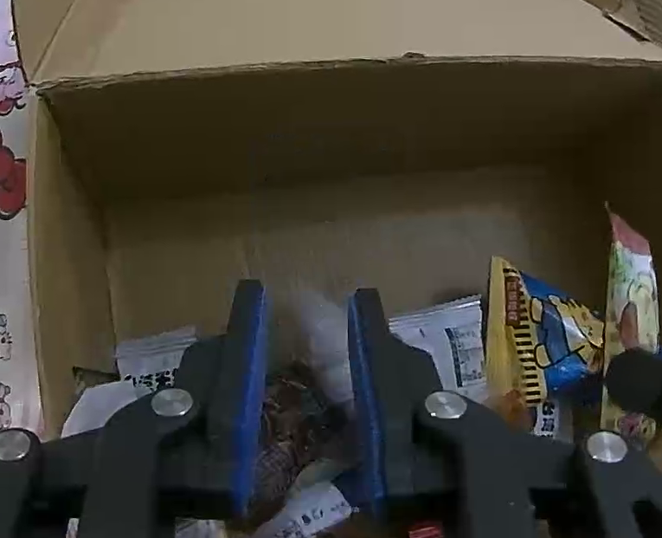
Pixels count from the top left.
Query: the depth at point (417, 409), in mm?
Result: 83 mm
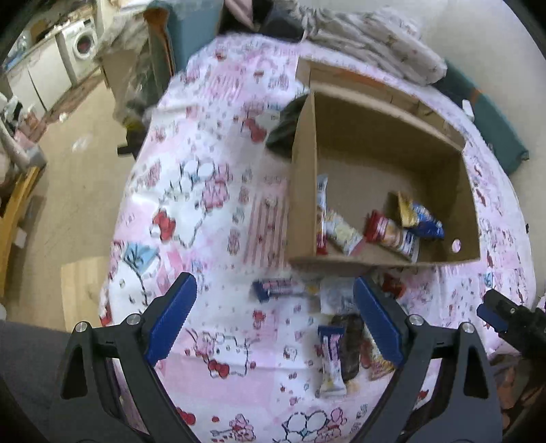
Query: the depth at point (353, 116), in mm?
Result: 231 mm
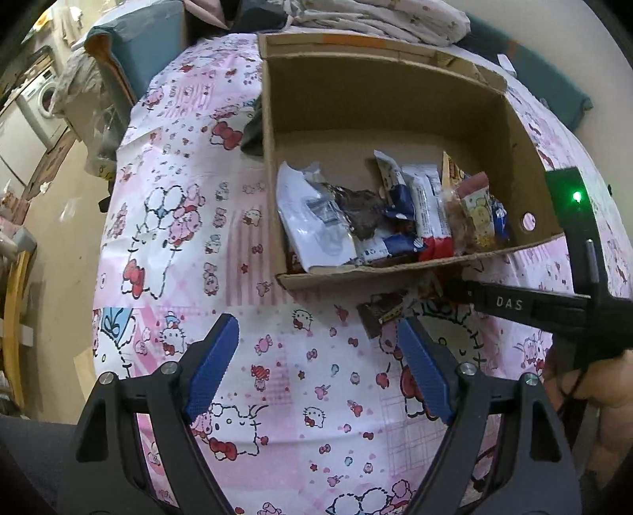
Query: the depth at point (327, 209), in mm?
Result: 154 mm
